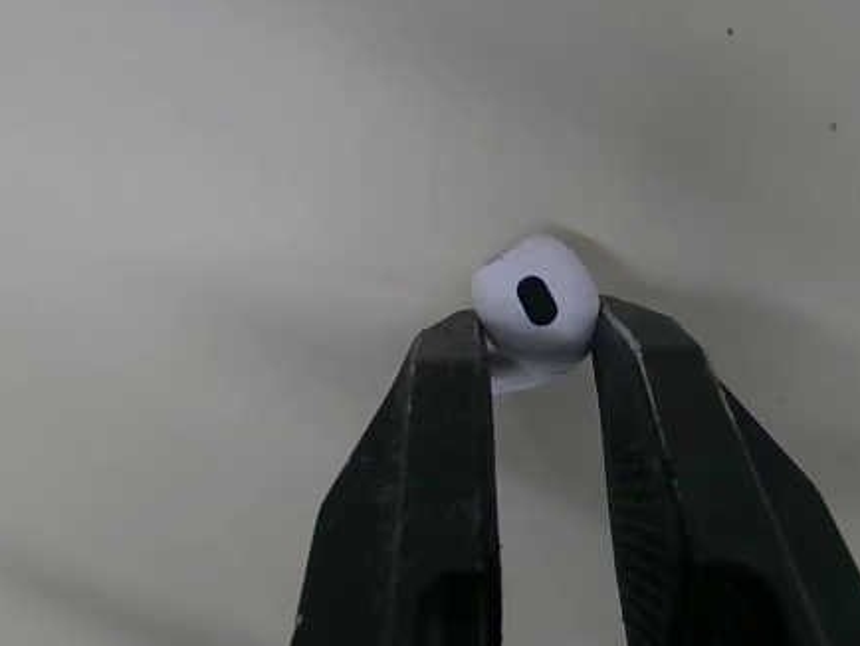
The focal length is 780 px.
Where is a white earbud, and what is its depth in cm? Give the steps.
Location: (536, 298)
Edge pixels: (523, 241), (553, 376)
Apparent size = √((553 - 523)² + (376 - 241)²) = 138 px
Actual size ≈ 1.8 cm
Distance from the camera = focal length · actual size / apparent size = 780 · 1.8 / 138 = 10.2 cm
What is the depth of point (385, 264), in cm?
10.5
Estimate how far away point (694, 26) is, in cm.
10.0
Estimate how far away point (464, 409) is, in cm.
7.3
